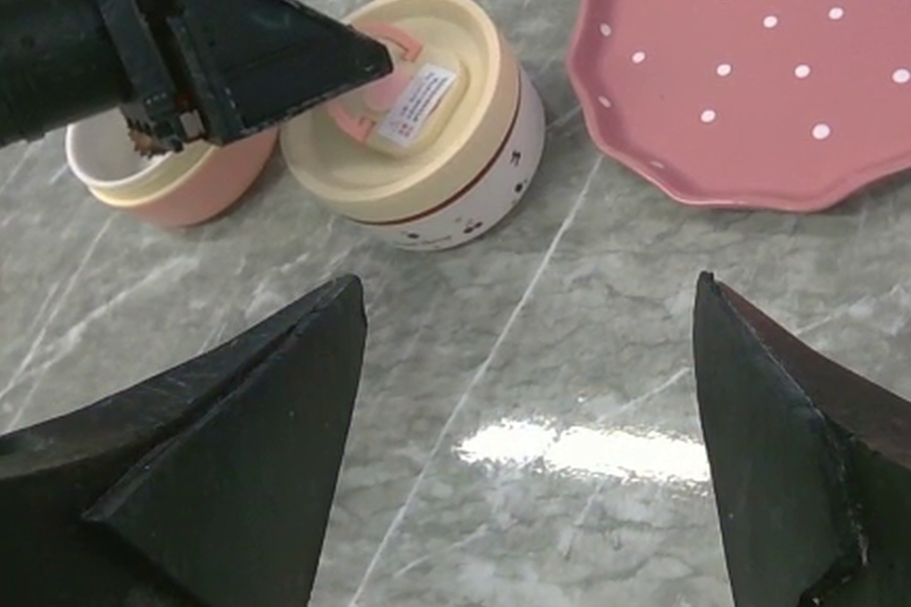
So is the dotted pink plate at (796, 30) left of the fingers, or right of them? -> Pretty sure it's right.
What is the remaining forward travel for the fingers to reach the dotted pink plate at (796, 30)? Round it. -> 9 inches ahead.
